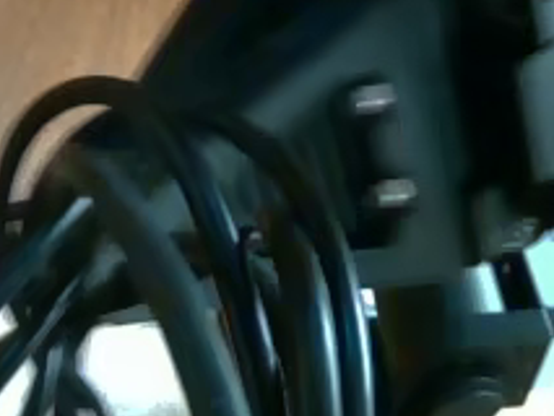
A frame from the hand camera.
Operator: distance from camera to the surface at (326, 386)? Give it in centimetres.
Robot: 8.7 centimetres
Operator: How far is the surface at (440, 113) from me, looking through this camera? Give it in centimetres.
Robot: 17.3 centimetres
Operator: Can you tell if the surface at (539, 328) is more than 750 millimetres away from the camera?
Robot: no
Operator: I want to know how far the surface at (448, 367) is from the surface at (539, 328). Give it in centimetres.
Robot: 4.3 centimetres
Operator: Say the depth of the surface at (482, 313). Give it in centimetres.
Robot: 36.7 centimetres
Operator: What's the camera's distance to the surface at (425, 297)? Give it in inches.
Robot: 14.9 inches
